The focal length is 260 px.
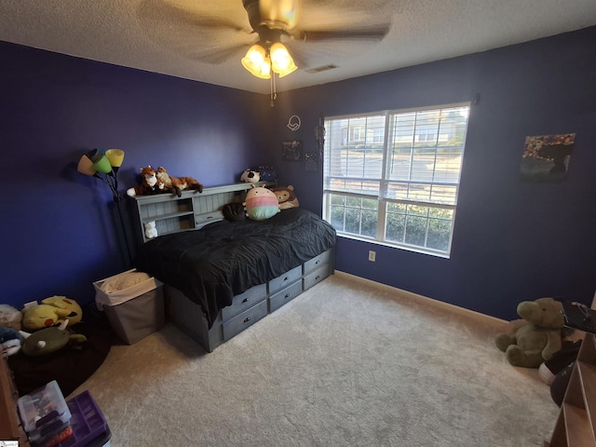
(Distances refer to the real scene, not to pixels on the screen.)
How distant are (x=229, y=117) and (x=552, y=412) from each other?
377 centimetres

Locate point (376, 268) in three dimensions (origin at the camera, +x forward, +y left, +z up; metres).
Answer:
(3.03, -0.90, -0.52)

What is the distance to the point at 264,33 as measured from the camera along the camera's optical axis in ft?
3.92

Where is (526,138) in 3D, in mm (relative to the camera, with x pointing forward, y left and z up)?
(2021, -1751, 653)

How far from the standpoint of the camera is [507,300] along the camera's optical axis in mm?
2305

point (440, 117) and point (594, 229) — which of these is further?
point (440, 117)

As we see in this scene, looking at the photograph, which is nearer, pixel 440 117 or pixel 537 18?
pixel 537 18

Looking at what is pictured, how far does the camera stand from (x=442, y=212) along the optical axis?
102 inches

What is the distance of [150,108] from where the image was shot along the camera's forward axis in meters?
2.57

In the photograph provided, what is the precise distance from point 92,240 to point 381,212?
285 cm

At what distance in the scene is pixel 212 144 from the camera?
10.3ft

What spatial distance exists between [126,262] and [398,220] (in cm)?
282

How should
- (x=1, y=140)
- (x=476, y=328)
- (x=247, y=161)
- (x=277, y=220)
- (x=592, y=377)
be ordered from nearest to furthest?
1. (x=592, y=377)
2. (x=1, y=140)
3. (x=476, y=328)
4. (x=277, y=220)
5. (x=247, y=161)

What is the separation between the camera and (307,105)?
10.6 feet

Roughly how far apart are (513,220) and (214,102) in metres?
3.19

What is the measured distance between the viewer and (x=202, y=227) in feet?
9.50

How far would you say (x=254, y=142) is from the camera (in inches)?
141

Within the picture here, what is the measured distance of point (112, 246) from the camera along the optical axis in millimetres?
2506

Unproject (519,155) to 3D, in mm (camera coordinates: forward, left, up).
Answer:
(2072, -1737, 538)

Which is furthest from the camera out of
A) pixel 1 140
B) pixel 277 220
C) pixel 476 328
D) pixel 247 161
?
pixel 247 161

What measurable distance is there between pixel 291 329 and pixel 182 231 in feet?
4.82

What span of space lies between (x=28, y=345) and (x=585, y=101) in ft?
13.5

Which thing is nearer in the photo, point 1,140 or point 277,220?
point 1,140
